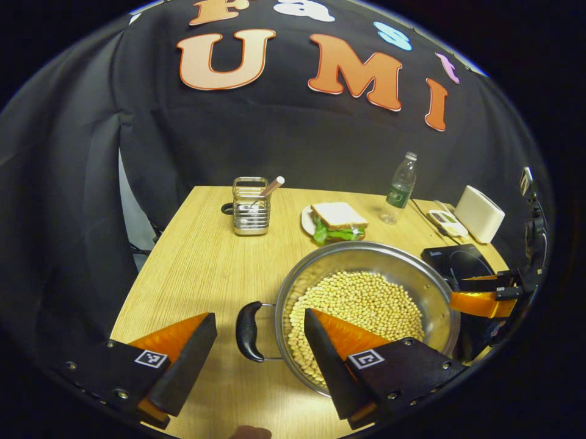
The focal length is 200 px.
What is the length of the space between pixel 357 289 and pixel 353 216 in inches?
7.52

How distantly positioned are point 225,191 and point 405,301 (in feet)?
1.824

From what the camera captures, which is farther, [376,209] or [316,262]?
[376,209]

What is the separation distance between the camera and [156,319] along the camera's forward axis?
18.2cm

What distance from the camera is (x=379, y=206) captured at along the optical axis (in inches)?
23.35

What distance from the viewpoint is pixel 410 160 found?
0.417 m

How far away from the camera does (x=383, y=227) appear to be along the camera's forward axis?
475 mm

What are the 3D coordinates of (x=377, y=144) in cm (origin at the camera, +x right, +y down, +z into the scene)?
(32.0, -30.3, 62.0)

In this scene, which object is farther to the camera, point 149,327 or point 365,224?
point 365,224

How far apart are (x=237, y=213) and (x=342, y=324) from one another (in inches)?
12.04

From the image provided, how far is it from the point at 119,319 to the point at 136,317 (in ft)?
0.098

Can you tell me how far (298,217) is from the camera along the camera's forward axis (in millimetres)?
473

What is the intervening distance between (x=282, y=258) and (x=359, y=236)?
166mm

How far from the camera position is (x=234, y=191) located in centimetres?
37.3

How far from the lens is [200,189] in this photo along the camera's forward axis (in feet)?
1.805

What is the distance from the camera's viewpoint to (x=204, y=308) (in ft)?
0.730

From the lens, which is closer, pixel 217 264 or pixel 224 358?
pixel 224 358

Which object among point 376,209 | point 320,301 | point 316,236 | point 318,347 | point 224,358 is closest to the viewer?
point 318,347

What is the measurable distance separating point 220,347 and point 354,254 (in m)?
0.242

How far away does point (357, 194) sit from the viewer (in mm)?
655

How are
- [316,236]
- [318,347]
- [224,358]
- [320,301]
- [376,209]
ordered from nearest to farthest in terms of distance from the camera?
[318,347]
[224,358]
[320,301]
[316,236]
[376,209]

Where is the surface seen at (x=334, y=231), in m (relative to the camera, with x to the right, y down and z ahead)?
(0.084, 0.027, 0.388)

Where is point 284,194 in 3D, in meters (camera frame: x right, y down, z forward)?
(-0.025, -0.086, 0.579)
